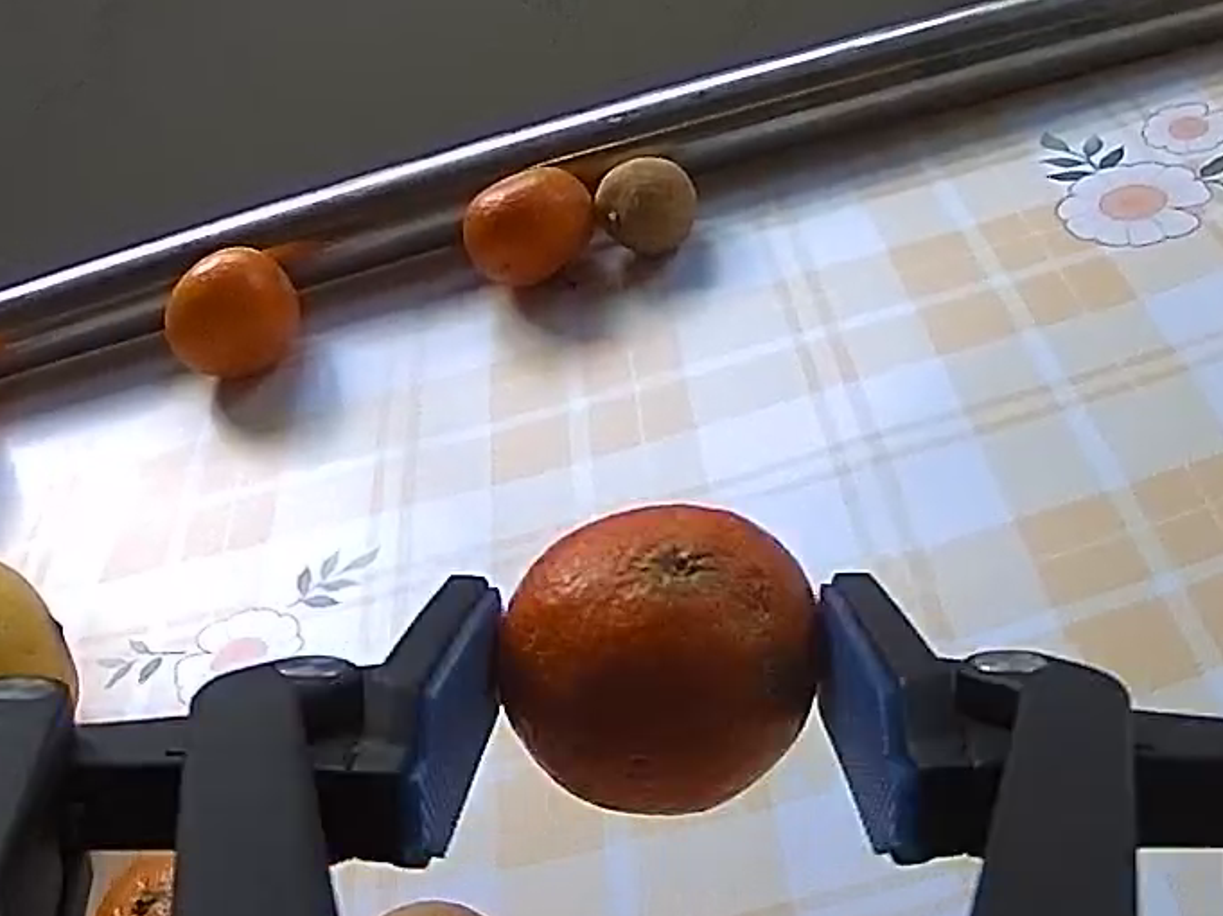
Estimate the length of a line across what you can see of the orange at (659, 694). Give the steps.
Physical size ≈ 2.9 cm
Opposite edges: (659, 505), (659, 816)
Size in the image = 816 - 505 = 311 px
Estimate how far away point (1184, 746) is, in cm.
8.5
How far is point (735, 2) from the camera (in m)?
1.370
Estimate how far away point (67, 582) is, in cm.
30.4
